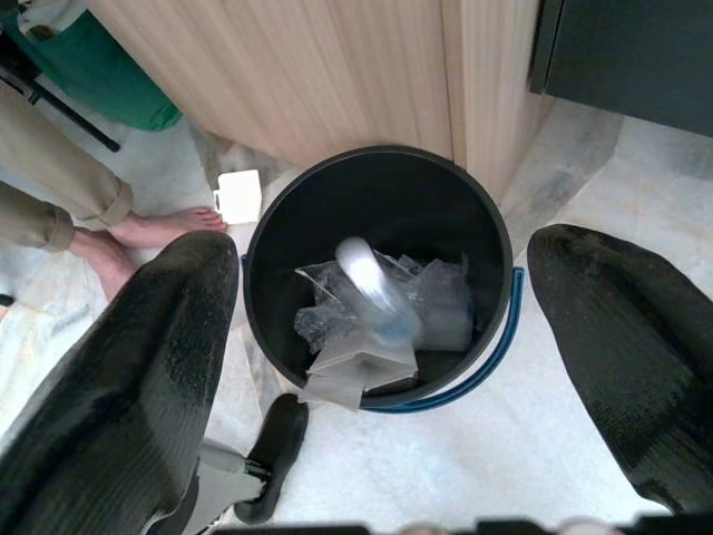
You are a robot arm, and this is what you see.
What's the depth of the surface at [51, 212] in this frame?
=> approx. 84.4 cm
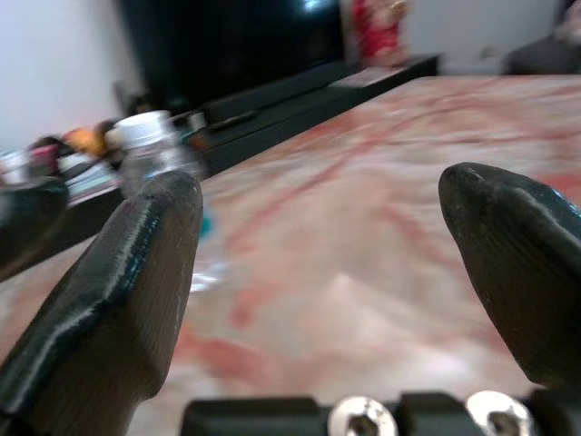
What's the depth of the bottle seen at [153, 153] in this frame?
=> approx. 25.3 cm
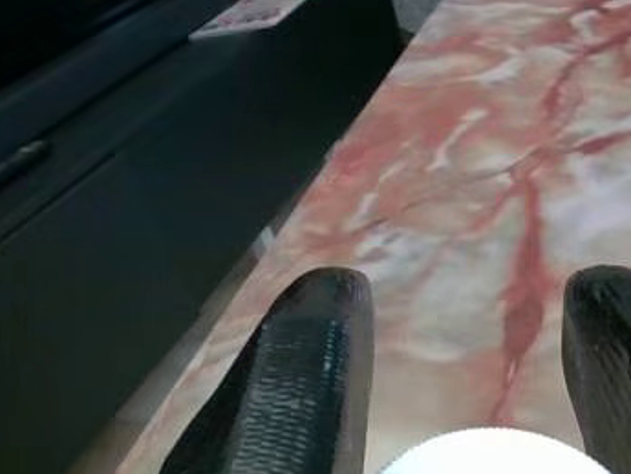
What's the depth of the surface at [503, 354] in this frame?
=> approx. 27.5 cm
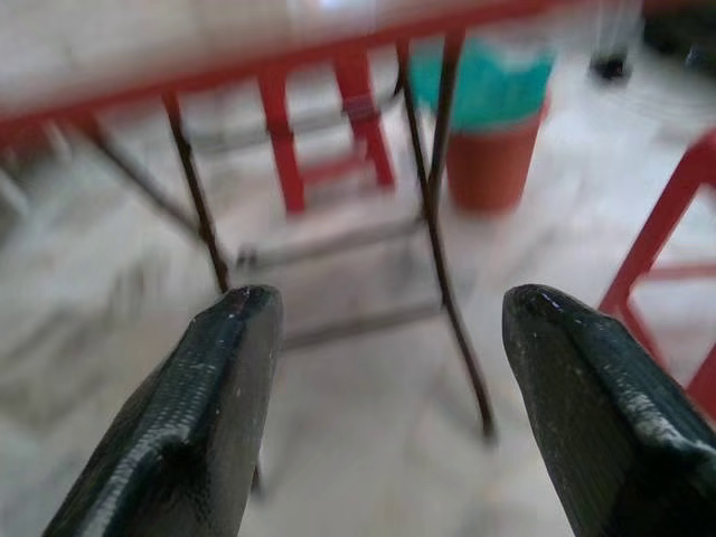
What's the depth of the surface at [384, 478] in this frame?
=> approx. 80.1 cm
